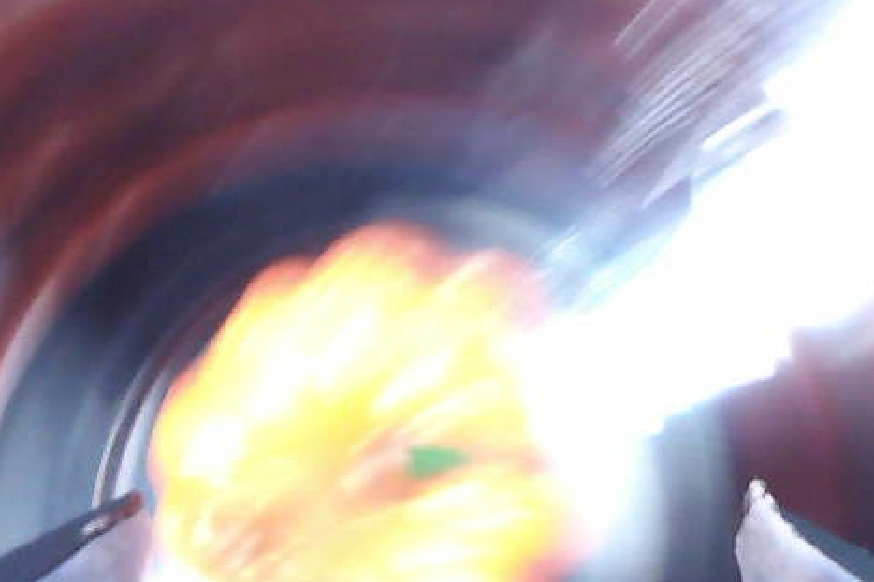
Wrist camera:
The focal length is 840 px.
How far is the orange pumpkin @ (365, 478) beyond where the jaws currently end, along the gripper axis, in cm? 0.5 cm more.
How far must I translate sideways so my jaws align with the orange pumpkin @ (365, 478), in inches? Estimate: 0.5 in to the left.
